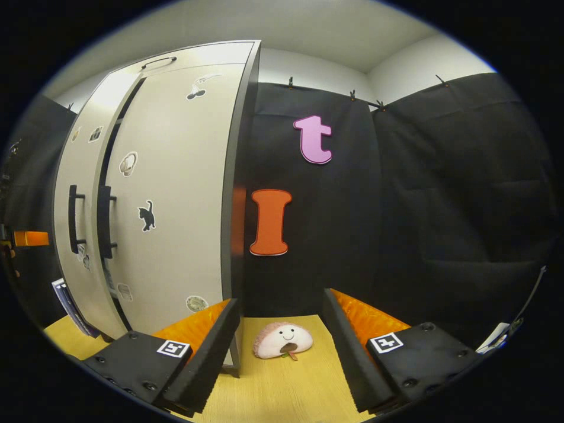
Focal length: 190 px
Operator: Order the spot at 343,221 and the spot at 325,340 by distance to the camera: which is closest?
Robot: the spot at 325,340
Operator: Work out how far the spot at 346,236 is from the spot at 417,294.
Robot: 19.5 inches
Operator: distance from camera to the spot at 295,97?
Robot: 36.7 inches
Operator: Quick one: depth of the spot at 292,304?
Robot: 31.6 inches
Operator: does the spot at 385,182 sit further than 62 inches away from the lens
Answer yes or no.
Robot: no
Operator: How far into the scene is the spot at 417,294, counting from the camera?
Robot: 24.7 inches
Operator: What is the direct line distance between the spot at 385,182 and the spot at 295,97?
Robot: 29.6 inches
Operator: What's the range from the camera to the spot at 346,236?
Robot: 33.7 inches
